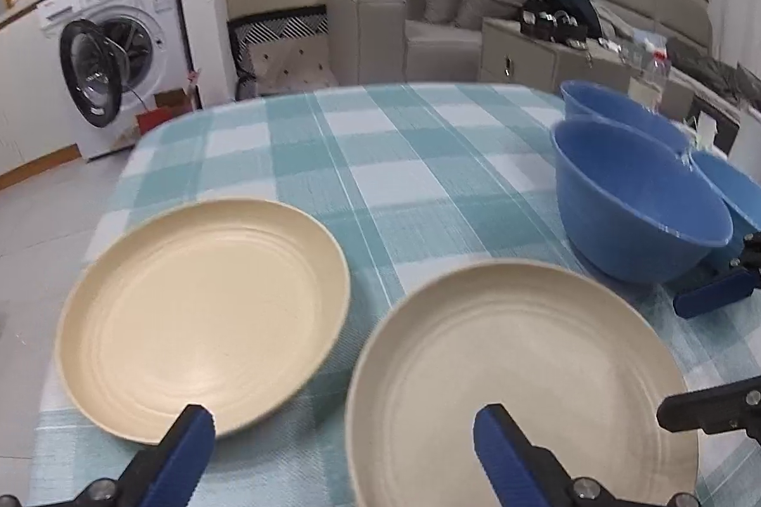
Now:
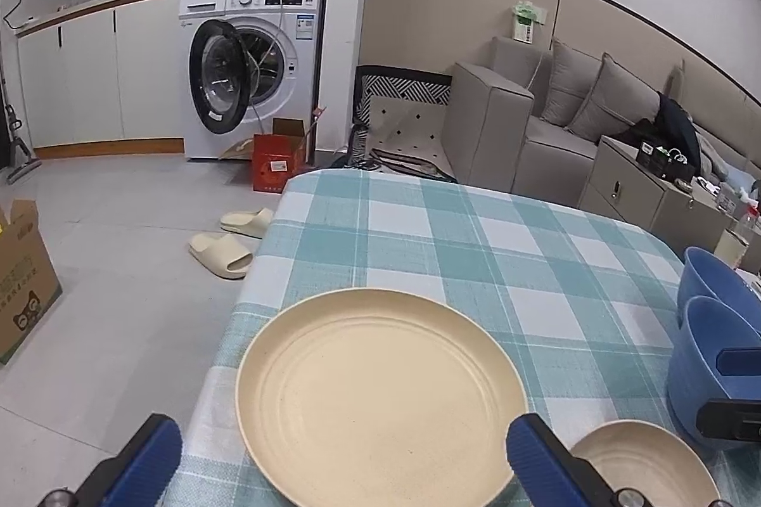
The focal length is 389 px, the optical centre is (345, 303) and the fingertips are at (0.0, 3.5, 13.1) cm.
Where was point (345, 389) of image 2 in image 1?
[163, 311]
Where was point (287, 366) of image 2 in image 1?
[108, 307]
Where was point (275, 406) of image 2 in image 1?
[99, 348]
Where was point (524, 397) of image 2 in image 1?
[342, 263]
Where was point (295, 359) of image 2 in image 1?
[116, 297]
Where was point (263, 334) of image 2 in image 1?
[83, 284]
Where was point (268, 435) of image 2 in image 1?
[96, 376]
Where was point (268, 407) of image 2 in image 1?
[93, 351]
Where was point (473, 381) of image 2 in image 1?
[295, 264]
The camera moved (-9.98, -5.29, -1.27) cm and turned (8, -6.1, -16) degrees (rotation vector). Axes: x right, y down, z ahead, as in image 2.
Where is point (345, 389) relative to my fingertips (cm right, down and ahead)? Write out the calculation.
In image 1: (163, 311)
Lens distortion: too large to triangulate
Depth by eye ≈ 27.1 cm
Right of the camera = (x - centre x) * depth / focal length = (345 - 345) * 27.1 / 389 = 0.0 cm
Down from the camera = (y - centre y) * depth / focal length = (389 - 303) * 27.1 / 389 = 6.0 cm
From the fingertips = (right, down, depth) - fingertips = (0.0, 6.0, 27.1) - (0.0, 3.5, 13.1) = (0.0, 2.5, 14.0) cm
Would the fingertips close on that exact spot? no
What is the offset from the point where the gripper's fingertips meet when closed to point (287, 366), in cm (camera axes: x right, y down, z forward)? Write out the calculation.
In image 1: (108, 307)
Lens distortion: too large to triangulate
Depth by eye ≈ 27.6 cm
Right of the camera = (x - centre x) * depth / focal length = (287 - 345) * 27.6 / 389 = -4.1 cm
Down from the camera = (y - centre y) * depth / focal length = (366 - 303) * 27.6 / 389 = 4.5 cm
From the fingertips = (right, down, depth) - fingertips = (-4.1, 4.5, 27.6) - (0.0, 3.5, 13.1) = (-4.1, 1.0, 14.5) cm
Would the fingertips close on that exact spot? no
